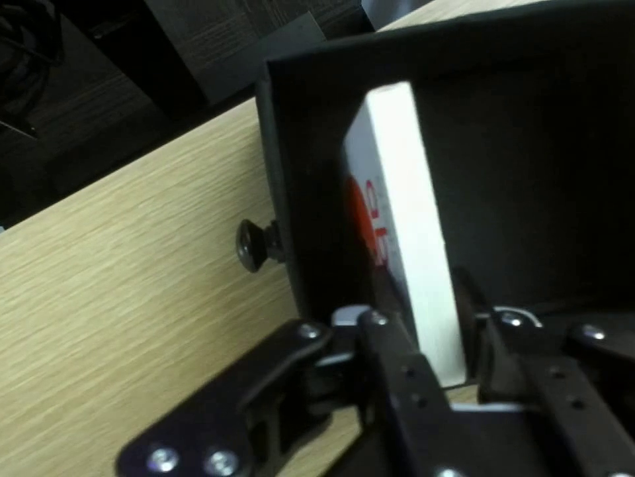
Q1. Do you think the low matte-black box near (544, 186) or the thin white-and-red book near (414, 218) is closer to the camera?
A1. the thin white-and-red book

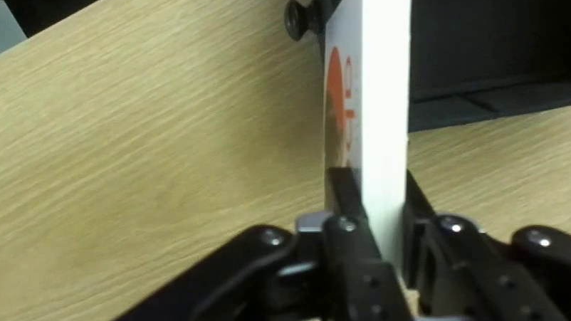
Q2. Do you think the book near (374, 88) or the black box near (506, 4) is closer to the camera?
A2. the book

